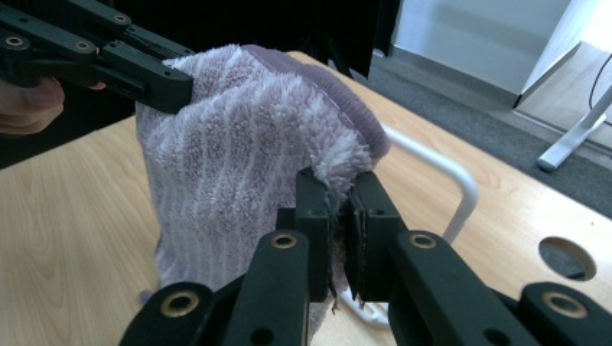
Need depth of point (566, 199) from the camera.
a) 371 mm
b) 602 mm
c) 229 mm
a
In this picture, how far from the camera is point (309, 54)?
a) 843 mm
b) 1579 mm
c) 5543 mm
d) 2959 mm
b
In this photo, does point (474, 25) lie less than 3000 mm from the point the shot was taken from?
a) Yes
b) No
a
